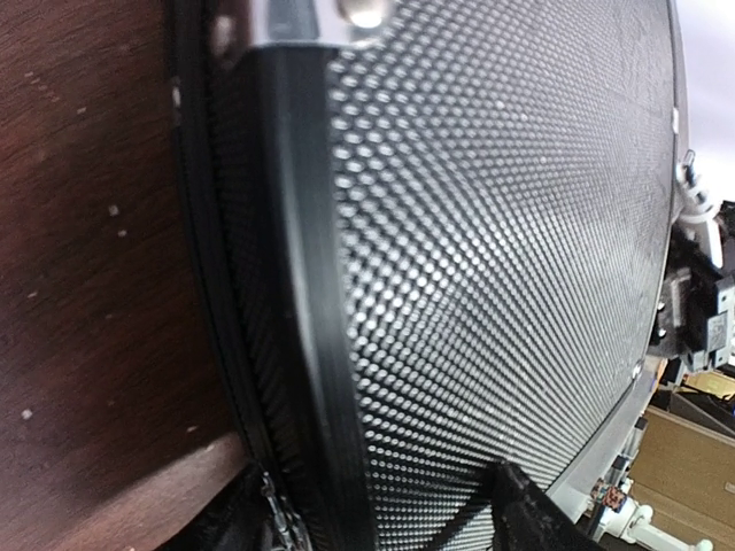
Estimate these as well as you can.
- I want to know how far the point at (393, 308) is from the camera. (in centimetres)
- Around 6.7 centimetres.
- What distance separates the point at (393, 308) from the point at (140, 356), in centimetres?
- Around 6.8 centimetres.
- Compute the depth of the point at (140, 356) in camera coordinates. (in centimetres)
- Around 8.6 centimetres.
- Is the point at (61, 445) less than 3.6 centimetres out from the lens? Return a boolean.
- False
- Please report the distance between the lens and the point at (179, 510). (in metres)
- Around 0.101 metres.
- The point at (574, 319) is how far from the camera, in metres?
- Around 0.110 metres.
